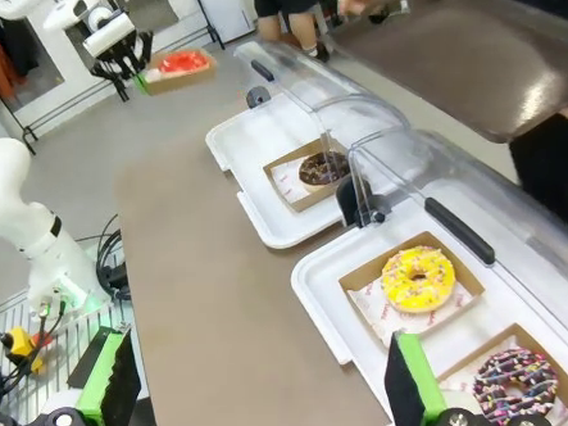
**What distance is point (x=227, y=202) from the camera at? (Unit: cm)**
86.4

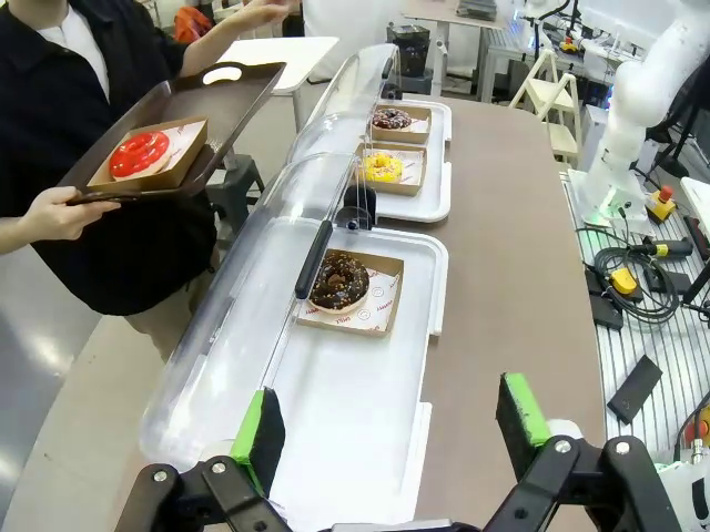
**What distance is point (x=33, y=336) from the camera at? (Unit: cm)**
153.1

